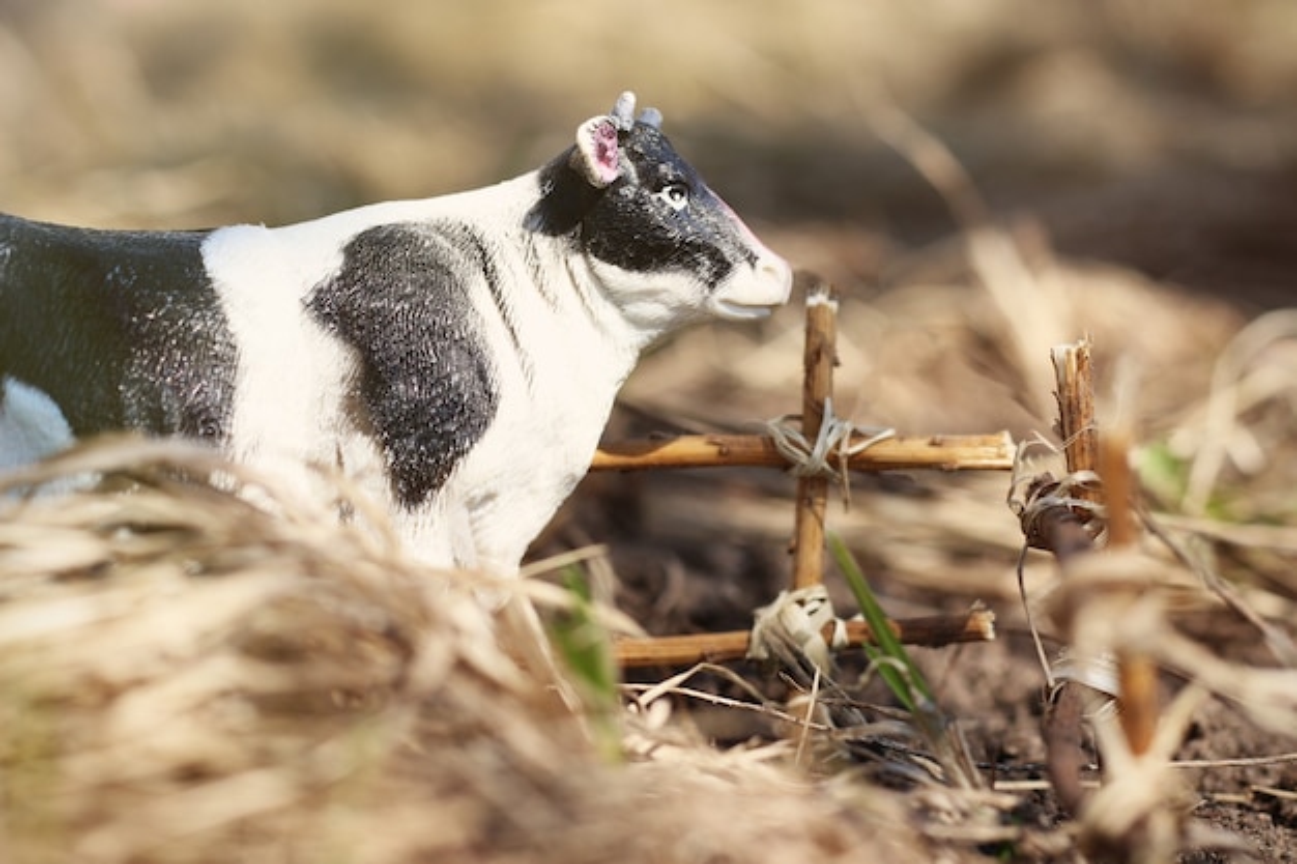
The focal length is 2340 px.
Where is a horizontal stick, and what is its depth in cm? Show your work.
Pixel: (769, 456)
Endpoints: (595, 452), (1010, 452)
Size in pixels = 1010 − 595 = 415 px
Real size ≈ 6.0 cm
Depth = focal length × real size / size in pixels = 2340 × 6.0 / 415 = 33.8 cm
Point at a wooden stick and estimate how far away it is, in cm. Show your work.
Pixel: (1072, 548)
Endpoints: (1063, 809), (1076, 344)
Size in pixels = √((1076 − 1063)² + (809 − 344)²) = 465 px
Real size ≈ 6.0 cm
Depth = focal length × real size / size in pixels = 2340 × 6.0 / 465 = 30.2 cm
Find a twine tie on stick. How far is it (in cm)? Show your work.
Pixel: (823, 446)
Endpoints: (771, 442), (894, 436)
Size in pixels = √((894 − 771)² + (442 − 436)²) = 123 px
Real size ≈ 1.8 cm
Depth = focal length × real size / size in pixels = 2340 × 1.8 / 123 = 34.2 cm
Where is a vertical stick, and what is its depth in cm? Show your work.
Pixel: (1128, 657)
Endpoints: (1111, 429), (1144, 753)
Size in pixels = √((1144 − 1111)² + (753 − 429)²) = 326 px
Real size ≈ 3.8 cm
Depth = focal length × real size / size in pixels = 2340 × 3.8 / 326 = 27.3 cm
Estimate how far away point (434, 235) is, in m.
0.308
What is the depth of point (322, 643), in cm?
27.7
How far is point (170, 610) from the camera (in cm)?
26.6
